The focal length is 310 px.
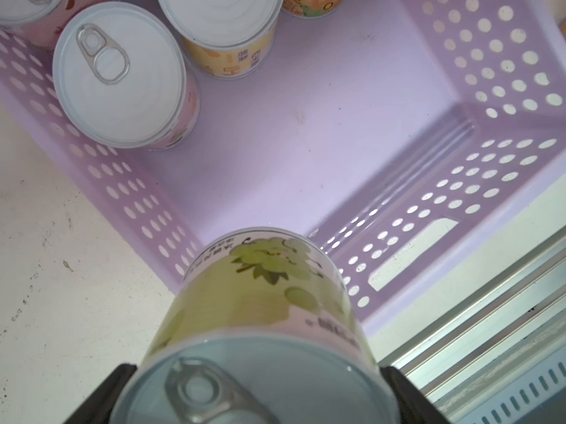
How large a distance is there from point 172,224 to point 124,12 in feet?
0.416

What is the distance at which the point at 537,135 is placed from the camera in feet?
0.716

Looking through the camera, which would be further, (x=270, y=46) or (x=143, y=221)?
(x=270, y=46)

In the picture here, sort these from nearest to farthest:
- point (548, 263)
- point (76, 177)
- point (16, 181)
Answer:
point (76, 177) → point (16, 181) → point (548, 263)

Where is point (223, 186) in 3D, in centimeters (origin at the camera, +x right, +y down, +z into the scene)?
(-4.9, -1.9, 24.5)

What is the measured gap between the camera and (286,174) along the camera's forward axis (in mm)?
251

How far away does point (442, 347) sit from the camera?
29.8 cm

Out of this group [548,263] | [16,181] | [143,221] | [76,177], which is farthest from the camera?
[548,263]

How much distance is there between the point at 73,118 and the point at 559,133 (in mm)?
297

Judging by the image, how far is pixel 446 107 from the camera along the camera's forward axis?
10.33 inches

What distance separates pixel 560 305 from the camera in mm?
307

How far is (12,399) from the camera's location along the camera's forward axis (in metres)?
0.247

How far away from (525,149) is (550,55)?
53 millimetres

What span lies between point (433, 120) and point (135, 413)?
10.80 inches

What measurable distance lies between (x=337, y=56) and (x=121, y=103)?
16.3cm

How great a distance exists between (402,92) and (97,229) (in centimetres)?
26.8

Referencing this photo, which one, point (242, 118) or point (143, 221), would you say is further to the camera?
point (242, 118)

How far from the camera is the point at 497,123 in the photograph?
9.77 inches

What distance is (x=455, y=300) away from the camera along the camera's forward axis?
0.961ft

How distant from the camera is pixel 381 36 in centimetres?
24.5

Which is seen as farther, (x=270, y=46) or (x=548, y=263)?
(x=548, y=263)

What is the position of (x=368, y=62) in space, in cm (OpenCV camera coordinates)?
(6.6, -11.0, 24.7)

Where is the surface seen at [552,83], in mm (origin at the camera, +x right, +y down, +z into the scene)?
(163, -73, 200)
